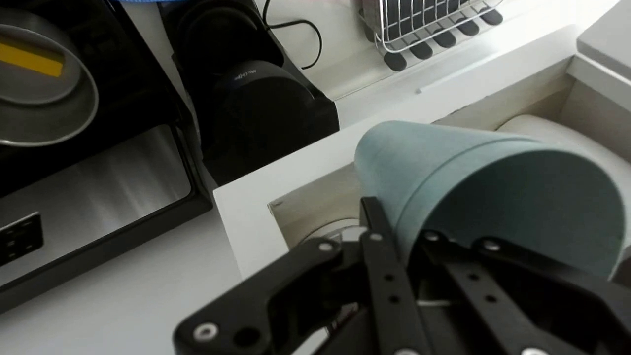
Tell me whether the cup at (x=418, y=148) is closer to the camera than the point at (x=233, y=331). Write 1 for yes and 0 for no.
0
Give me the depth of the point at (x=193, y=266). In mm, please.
629 millimeters
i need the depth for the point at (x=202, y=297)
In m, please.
0.596 meters
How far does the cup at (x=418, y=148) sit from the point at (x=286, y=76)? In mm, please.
358 millimeters
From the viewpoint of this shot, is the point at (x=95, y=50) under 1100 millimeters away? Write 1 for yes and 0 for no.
1
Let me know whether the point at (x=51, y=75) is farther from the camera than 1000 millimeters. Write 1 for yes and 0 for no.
0
